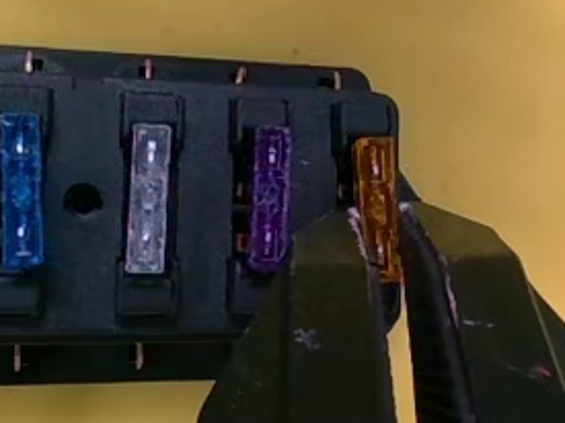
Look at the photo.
depth difference (the spot at <77, 11> farther than the spot at <44, 218>) (metres)	0.03
the spot at <496, 62> depth (metres)	0.15
shallower of the spot at <87, 204> and the spot at <346, 21>	spot at <87, 204>
distance from the spot at <87, 204> to the spot at <183, 364> (metres)	0.03
lens-to-spot at <64, 298> distance (metres)	0.11
the spot at <183, 364> distance from viewpoint (metres)	0.12
